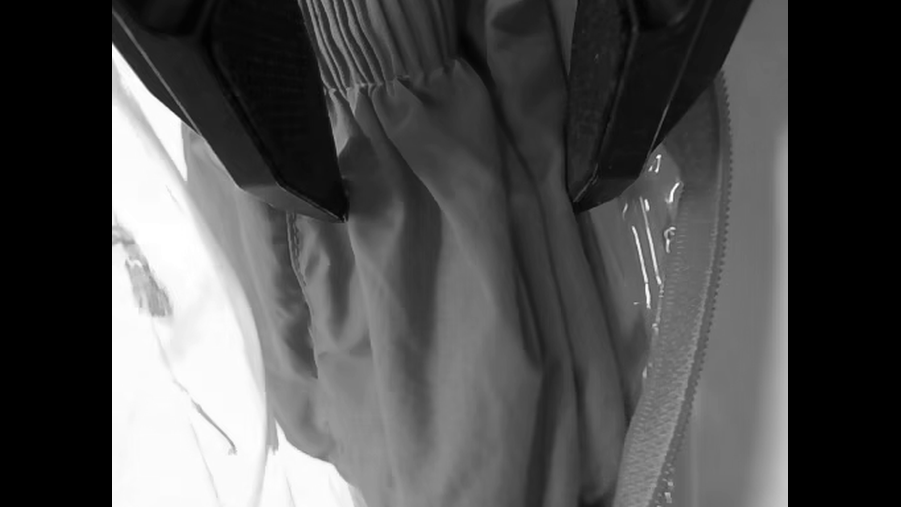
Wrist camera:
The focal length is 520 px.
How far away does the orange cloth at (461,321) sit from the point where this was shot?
9.7 cm.

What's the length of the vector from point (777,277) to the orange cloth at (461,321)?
It comes to 5.8 cm.

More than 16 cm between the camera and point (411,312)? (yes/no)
No.

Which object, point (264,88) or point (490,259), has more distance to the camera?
Point (490,259) is the farther one.

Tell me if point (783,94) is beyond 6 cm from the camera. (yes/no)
Yes.

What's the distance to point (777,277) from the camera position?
I'd say 9.1 cm.

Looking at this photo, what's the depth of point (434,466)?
About 10.2 cm from the camera.

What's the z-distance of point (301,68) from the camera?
Depth: 8.2 cm.

